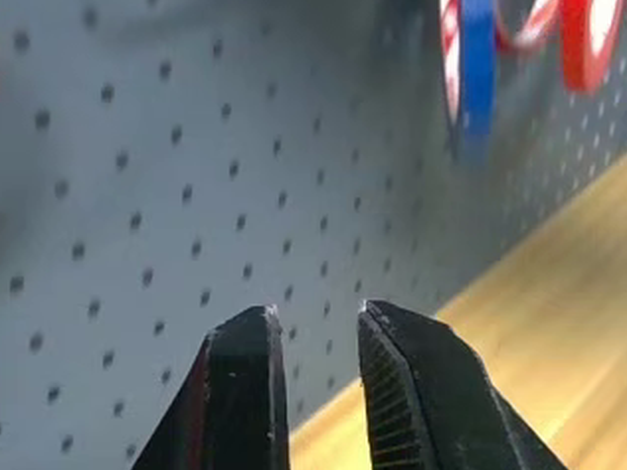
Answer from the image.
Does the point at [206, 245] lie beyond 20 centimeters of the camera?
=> yes
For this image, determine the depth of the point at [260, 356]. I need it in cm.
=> Looks like 8.1 centimeters.
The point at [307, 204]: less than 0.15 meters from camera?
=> no
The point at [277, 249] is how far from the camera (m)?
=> It's about 0.338 meters away.
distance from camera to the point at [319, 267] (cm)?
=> The depth is 36.4 centimeters.
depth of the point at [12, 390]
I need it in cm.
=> It's roughly 25.7 centimeters from the lens.
